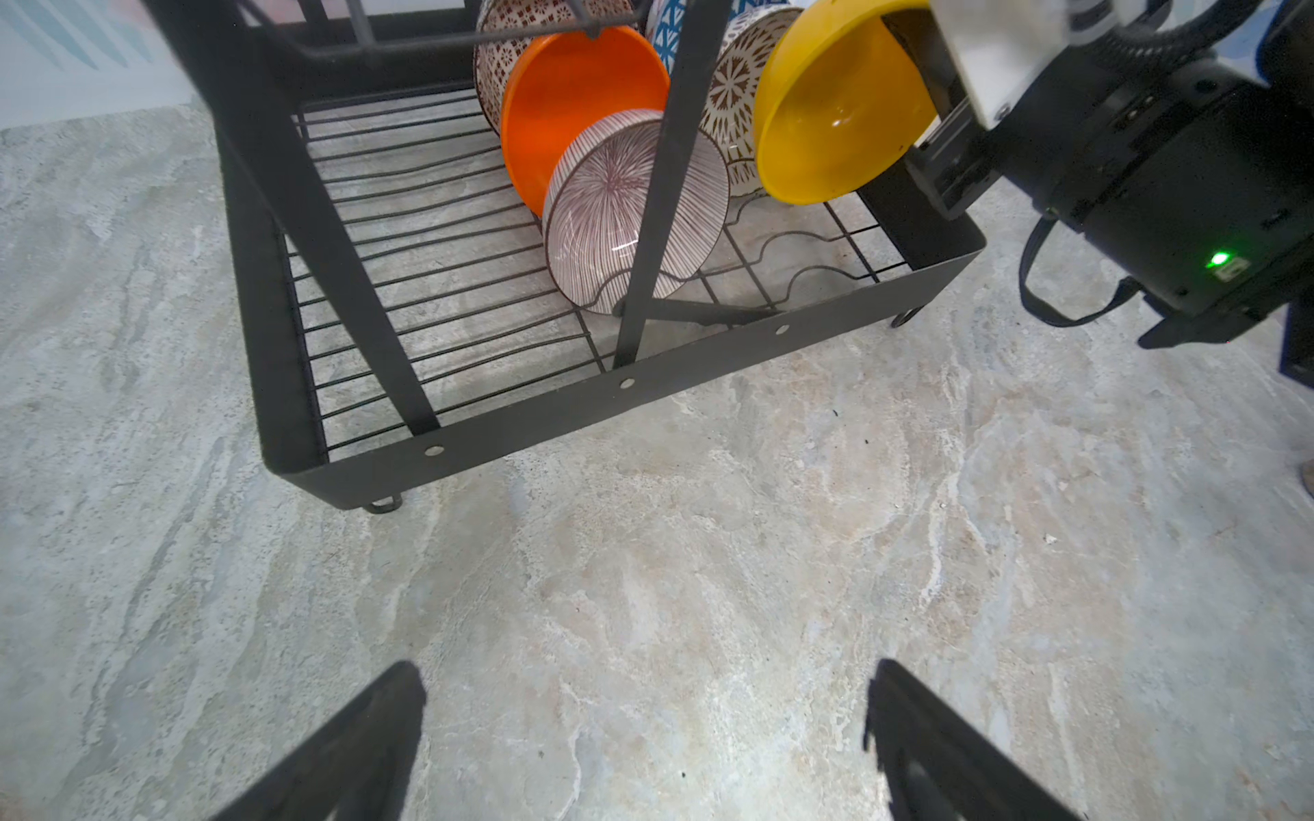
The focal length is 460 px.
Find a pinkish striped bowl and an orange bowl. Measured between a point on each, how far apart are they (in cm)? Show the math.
Pinkish striped bowl: pixel (604, 169), depth: about 27.5 cm
Orange bowl: pixel (577, 78), depth: about 27.3 cm
Offset across the image: about 5.2 cm
Depth offset = 27.5 - 27.3 = 0.2 cm
Total distance = sqrt(offset across the image^2 + depth offset^2) = sqrt(5.2^2 + 0.2^2) = 5.2 cm
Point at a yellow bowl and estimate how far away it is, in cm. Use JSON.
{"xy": [842, 109], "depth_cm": 27.5}
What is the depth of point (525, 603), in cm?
24.2
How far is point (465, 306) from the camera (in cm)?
30.2
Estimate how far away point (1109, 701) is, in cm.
26.7
